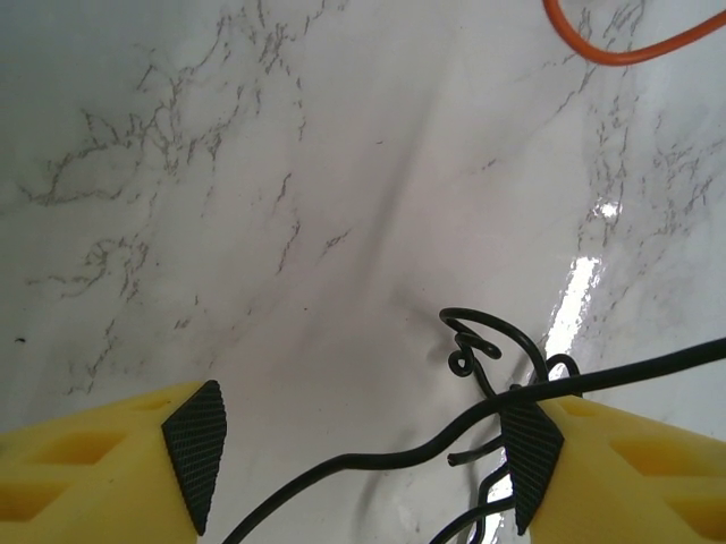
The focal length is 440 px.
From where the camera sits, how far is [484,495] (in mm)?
133

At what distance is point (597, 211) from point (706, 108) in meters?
0.048

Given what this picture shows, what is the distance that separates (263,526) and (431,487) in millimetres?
51

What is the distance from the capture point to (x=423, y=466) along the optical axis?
0.132 meters

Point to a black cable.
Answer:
(614, 377)

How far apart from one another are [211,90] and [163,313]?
0.065 metres

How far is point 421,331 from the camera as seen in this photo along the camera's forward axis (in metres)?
0.131

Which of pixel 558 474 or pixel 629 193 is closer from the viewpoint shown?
pixel 558 474

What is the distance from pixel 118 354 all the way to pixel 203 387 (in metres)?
0.056

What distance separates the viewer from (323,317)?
0.129m

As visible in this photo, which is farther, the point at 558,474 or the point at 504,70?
the point at 504,70

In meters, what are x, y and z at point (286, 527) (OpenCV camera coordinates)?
(-0.022, 0.076, 0.130)

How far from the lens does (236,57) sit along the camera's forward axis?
12.6 centimetres

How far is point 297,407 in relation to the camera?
0.129 meters

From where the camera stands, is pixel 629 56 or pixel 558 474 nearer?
pixel 558 474

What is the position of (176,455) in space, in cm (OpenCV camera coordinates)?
(-3.1, 3.1, 7.3)

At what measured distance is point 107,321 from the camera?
125 mm

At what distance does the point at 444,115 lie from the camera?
131mm
